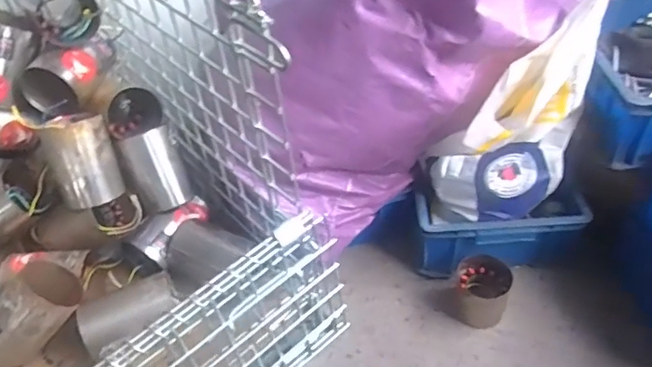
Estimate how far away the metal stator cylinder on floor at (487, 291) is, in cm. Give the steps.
Edge pixels: (482, 254), (482, 329)
Physical size ≈ 13.3 cm
Apparent size = 329 − 254 = 75 px
Focal length ≈ 530 px
Distance = focal length × physical size ÷ apparent size = 530 × 13.3 ÷ 75 = 94.0 cm
